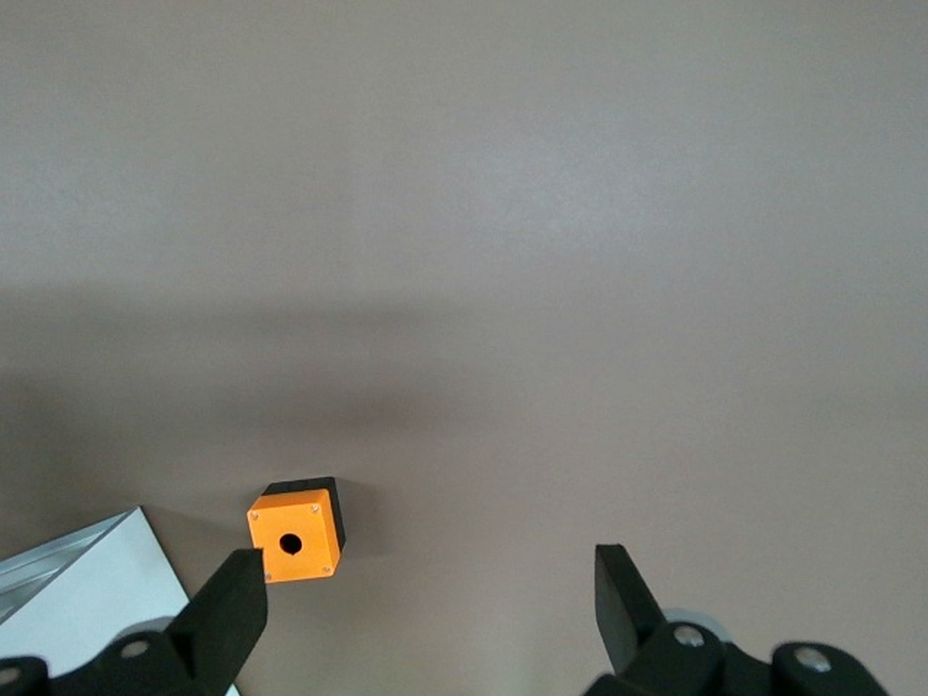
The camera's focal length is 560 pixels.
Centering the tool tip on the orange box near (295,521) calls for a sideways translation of 5.9 in to the left.
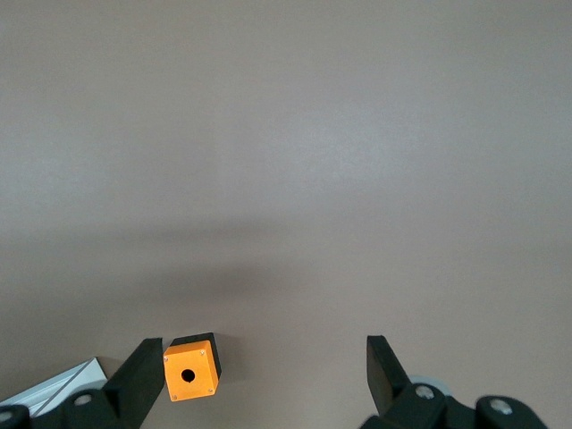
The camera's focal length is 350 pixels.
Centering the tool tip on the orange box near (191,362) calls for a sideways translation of 5.4 in to the left.
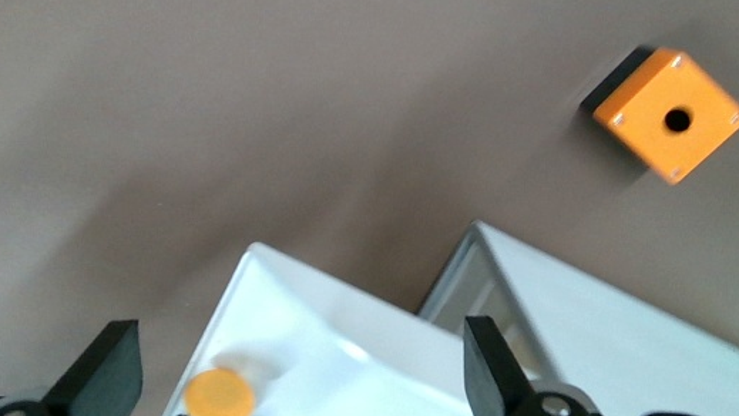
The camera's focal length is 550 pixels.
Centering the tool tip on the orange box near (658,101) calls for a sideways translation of 10.2 in to the right.
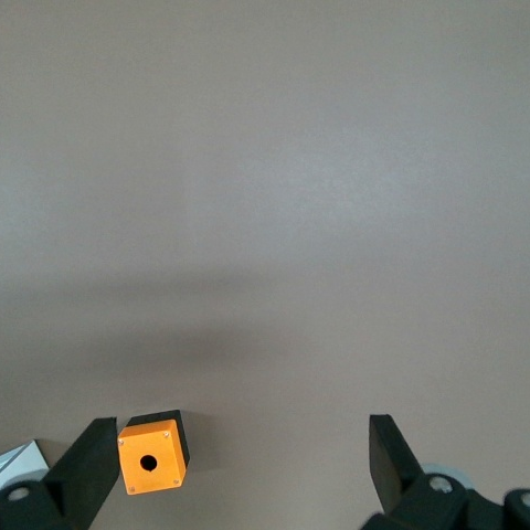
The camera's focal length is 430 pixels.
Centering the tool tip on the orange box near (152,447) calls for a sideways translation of 5.4 in to the left.
